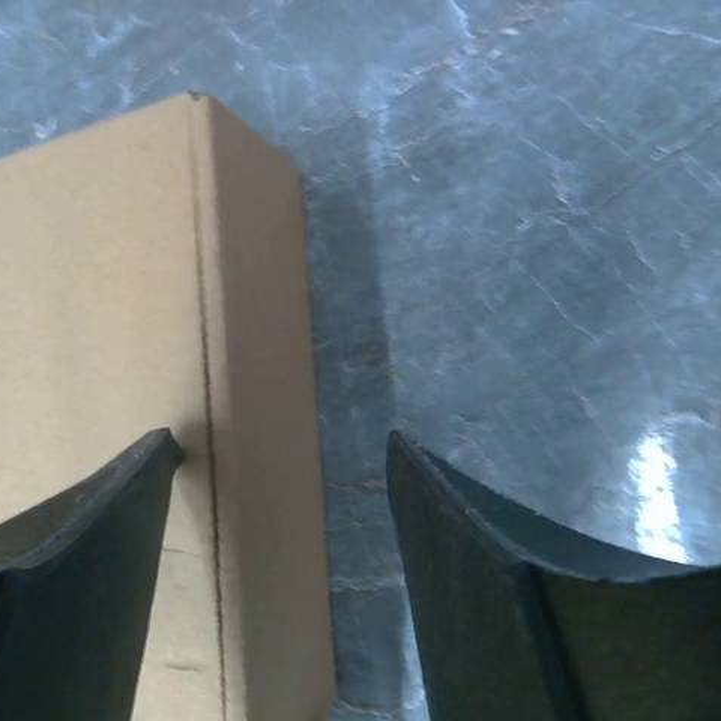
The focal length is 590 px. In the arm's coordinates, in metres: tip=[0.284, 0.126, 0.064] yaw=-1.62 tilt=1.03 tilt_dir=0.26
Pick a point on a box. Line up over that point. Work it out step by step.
Box: at (95, 289)
Going straight down, the gripper lands at: (352, 436)
Gap right in the picture ≈ -0.053 m
Gap up in the picture ≈ 0.043 m
Picture right, in the arm's axes = (cos(yaw), sin(yaw)) = (cos(-1.62), sin(-1.62)) = (-0.049, -0.999)
Picture up, in the arm's axes = (-sin(yaw), cos(yaw)) = (0.999, -0.049)
Move = gap right × picture right + gap up × picture up = -0.053 × (-0.049, -0.999) + 0.043 × (0.999, -0.049) = (0.046, 0.051) m
Goal = tip + move = (0.284, 0.126) + (0.046, 0.051) = (0.330, 0.177) m
Distance to move = √(0.046² + 0.051²) = 0.069 m
Lined up before the move (within 0.02 m)? 0.069 ≥ 0.02, so no
